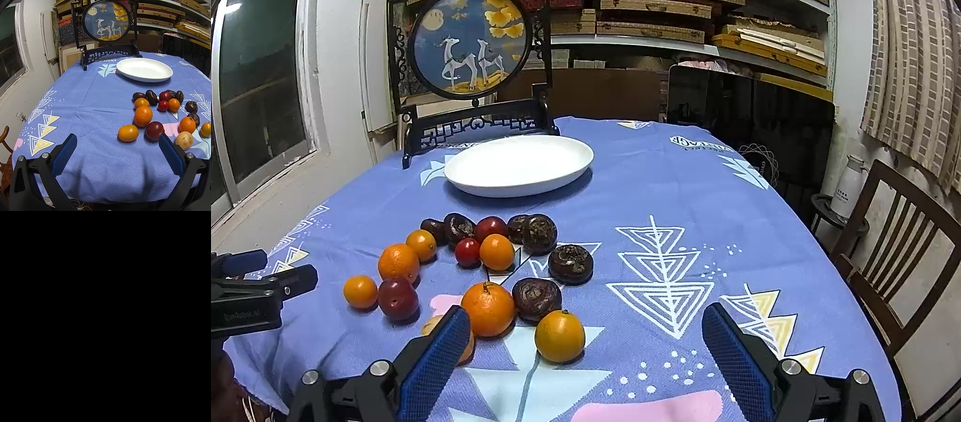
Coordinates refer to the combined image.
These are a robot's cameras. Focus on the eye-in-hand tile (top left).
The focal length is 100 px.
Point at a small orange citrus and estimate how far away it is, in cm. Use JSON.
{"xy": [128, 132], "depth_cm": 18.8}
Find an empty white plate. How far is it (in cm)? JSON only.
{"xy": [144, 70], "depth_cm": 45.0}
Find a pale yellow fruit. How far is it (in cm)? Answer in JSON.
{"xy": [184, 140], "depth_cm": 16.0}
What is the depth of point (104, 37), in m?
0.489
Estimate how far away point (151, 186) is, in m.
0.123
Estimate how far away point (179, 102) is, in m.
0.268
